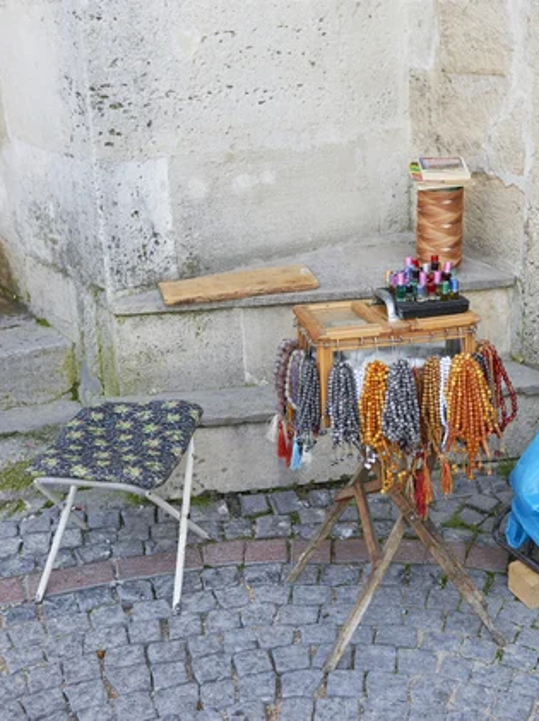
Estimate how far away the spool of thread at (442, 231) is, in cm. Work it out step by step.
Endpoints: (454, 186), (452, 266)
Actual size ≈ 36.5 cm
Size in pixels = sqrt((454 - 452)^2 + (266 - 186)^2) = 80 px
Focal length ≈ 1090 px
Depth = focal length * actual size / size in pixels = 1090 * 36.5 / 80 = 497.3 cm
